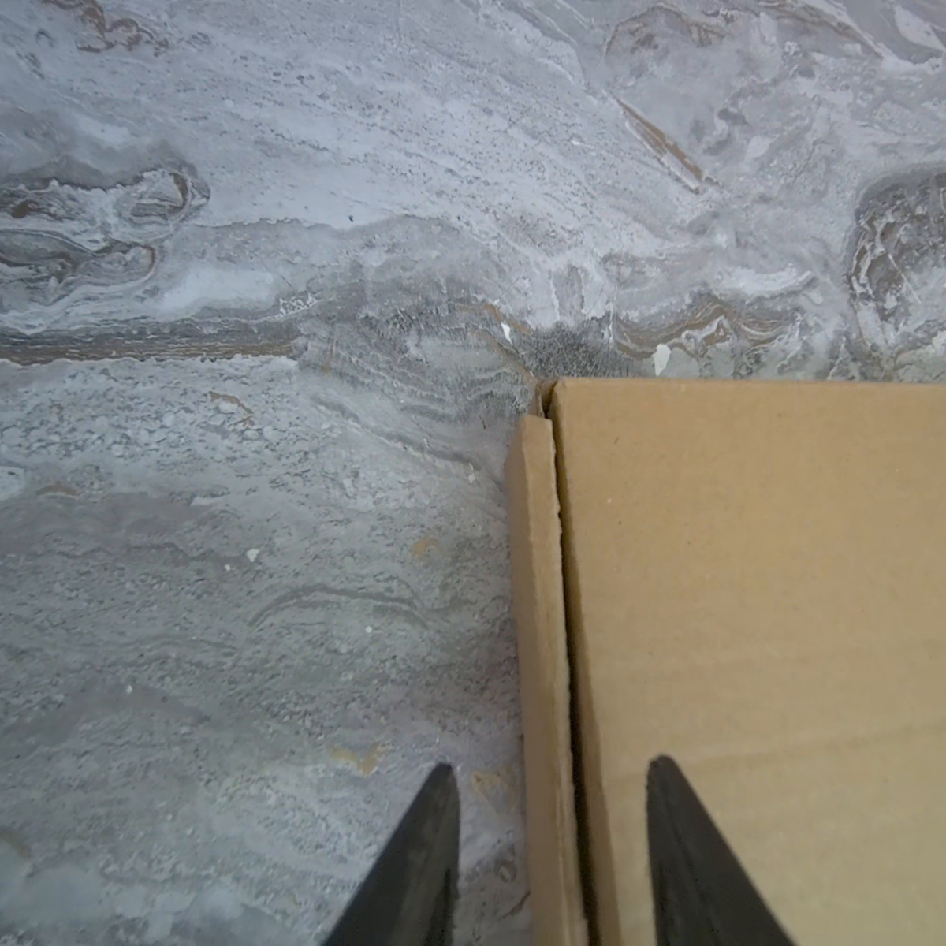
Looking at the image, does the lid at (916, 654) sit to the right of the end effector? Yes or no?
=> Yes.
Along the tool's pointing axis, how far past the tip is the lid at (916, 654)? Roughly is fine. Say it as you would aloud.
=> Fifty-nine millimetres.
